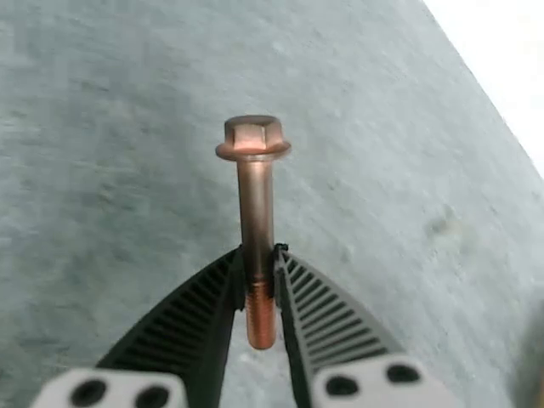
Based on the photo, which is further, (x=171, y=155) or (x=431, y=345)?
(x=431, y=345)

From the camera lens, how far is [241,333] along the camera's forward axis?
194mm

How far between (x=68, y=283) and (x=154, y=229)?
4.6cm

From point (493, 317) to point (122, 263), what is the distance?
26.2 cm

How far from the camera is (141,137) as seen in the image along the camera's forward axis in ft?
0.71

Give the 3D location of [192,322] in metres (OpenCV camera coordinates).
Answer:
(-0.020, 0.030, 0.096)

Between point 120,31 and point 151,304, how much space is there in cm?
17.1

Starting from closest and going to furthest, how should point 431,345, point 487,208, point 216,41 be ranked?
point 431,345 < point 216,41 < point 487,208

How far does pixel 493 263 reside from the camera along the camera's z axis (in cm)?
31.2

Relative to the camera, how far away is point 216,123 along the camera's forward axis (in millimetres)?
244

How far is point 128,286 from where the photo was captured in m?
0.18

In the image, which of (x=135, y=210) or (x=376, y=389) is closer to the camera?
(x=376, y=389)

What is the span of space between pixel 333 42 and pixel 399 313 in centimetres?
23.5

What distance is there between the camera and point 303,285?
0.367 ft

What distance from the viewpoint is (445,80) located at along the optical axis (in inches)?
16.01

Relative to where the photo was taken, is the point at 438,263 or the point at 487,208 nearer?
the point at 438,263

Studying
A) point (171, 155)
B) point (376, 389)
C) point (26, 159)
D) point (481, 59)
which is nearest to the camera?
point (376, 389)

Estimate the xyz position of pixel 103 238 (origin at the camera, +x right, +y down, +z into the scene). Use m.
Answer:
(-0.081, 0.017, 0.184)

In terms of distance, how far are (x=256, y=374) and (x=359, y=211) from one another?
13.1 cm

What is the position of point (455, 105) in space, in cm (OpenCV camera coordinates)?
(18.6, -10.0, 39.2)

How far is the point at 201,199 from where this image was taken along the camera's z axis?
21.7 centimetres

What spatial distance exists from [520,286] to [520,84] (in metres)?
0.23

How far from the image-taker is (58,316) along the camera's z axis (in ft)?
0.53
